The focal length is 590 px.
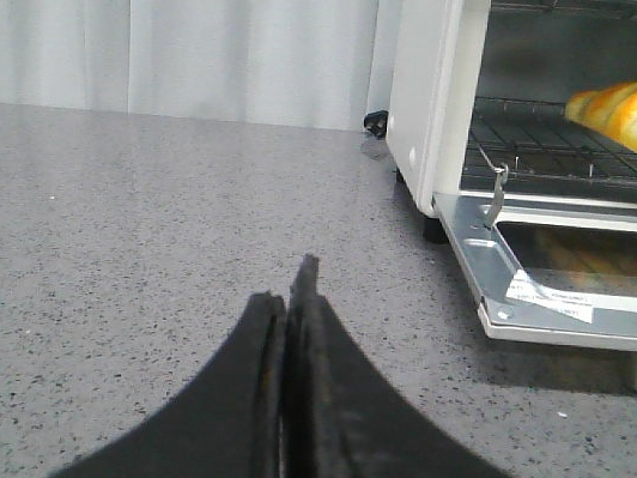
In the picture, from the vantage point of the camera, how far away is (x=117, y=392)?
254 mm

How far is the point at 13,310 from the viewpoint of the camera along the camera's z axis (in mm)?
306

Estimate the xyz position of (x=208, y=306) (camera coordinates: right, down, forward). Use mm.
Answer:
(-61, 37, 326)

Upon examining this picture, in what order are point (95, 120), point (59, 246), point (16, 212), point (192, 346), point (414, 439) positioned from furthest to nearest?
1. point (95, 120)
2. point (16, 212)
3. point (59, 246)
4. point (192, 346)
5. point (414, 439)

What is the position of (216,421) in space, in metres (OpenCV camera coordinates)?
(-0.012, 0.022, 0.072)

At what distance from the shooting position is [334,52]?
739 millimetres

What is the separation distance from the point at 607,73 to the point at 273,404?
0.571 m

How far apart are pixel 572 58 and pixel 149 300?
44.7 centimetres

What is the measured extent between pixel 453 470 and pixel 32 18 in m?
0.804

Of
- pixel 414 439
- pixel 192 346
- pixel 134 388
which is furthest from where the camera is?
pixel 192 346

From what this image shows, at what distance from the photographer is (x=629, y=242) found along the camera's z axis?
0.456 m

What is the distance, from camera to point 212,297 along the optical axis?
335 mm

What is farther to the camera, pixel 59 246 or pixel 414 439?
pixel 59 246

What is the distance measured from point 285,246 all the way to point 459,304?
0.125 meters

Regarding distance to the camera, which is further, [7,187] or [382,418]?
[7,187]

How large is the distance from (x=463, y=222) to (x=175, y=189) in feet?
0.833

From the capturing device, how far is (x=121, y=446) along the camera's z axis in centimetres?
6.4

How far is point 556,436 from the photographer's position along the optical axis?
0.254 metres

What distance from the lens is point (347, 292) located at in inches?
13.97

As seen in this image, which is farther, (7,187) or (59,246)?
(7,187)

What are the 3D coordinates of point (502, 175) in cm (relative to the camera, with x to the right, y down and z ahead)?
(11.1, -3.9, 36.0)

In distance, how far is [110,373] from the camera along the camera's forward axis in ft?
0.870

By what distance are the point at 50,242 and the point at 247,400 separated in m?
0.351
